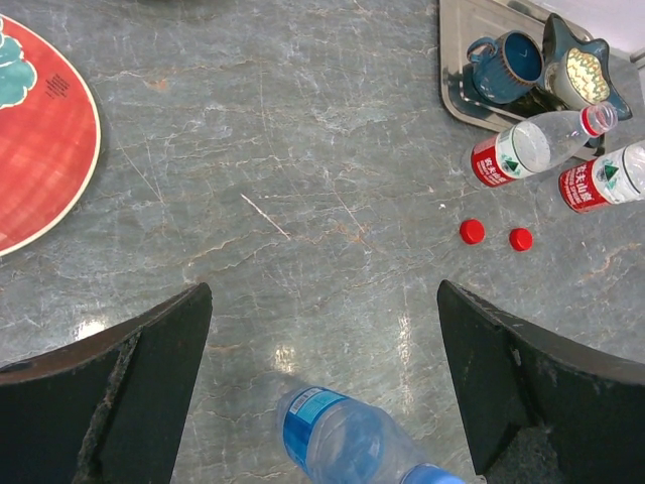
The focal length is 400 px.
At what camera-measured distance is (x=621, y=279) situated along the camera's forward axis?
619 mm

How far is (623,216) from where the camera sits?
654mm

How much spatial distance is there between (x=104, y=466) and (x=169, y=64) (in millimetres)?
408

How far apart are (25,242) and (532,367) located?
351mm

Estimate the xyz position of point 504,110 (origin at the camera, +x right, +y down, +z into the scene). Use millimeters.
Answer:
(261, -198, 583)

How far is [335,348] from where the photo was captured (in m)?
0.411

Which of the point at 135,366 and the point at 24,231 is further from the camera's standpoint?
the point at 24,231

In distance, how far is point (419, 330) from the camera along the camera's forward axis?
45.5cm

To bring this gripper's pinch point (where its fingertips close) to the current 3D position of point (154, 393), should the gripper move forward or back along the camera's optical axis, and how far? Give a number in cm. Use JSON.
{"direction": "back", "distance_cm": 4.7}

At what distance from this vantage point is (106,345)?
88 mm

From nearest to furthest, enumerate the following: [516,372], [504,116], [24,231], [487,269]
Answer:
[516,372], [24,231], [487,269], [504,116]

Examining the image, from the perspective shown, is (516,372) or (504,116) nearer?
(516,372)

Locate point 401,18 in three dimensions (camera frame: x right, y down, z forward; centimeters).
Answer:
(10.0, -30.8, 53.7)

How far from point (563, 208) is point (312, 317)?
0.438 metres

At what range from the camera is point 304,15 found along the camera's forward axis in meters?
0.474

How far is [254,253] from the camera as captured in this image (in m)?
0.396

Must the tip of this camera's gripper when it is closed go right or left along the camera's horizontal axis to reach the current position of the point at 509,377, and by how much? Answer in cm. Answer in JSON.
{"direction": "right", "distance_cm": 4.4}

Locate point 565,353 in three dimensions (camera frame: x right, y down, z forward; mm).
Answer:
(50, 23, 83)

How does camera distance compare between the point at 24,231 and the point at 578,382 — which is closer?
the point at 578,382

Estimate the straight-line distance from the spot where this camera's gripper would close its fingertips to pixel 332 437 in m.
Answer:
0.155

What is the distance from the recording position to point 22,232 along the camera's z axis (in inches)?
11.93

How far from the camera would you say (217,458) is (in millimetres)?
348

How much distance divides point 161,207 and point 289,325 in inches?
6.60

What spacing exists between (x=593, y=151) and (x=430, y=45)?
335 millimetres

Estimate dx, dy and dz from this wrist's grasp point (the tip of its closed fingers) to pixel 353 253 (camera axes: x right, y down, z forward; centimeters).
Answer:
(2.9, -0.7, 29.0)

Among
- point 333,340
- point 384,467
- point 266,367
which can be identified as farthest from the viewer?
point 333,340

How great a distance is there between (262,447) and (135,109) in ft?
1.123
